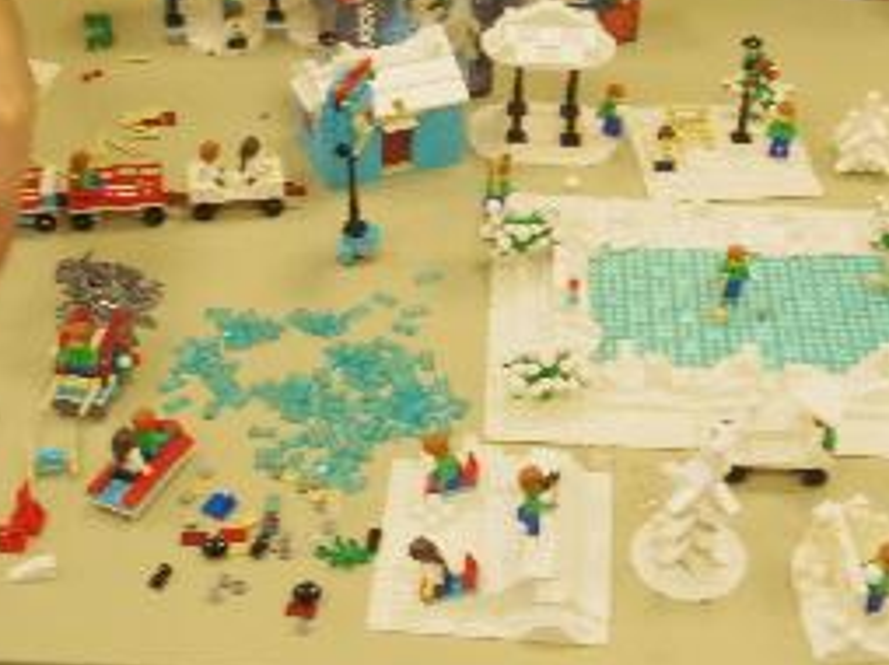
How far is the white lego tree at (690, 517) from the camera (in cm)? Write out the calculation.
Edge pixels: (715, 429), (730, 591)
Actual span ≈ 8.8 cm
Apparent span = √((730 − 715)² + (591 − 429)²) = 163 px
Focal length ≈ 1640 px
Depth = focal length × actual span / apparent span = 1640 × 8.8 / 163 = 88.5 cm
